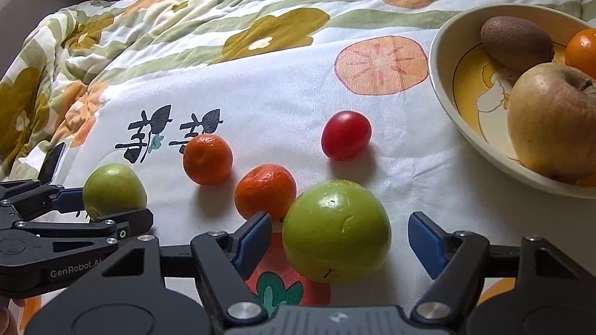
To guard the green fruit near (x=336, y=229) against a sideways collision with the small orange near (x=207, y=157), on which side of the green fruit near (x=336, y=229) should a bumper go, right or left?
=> Left.
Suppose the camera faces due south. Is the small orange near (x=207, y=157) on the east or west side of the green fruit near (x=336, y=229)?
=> East.
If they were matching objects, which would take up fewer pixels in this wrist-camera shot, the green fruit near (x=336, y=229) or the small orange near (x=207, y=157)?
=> The small orange.
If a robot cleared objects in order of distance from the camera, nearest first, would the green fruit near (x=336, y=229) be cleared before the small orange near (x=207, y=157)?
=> Yes.
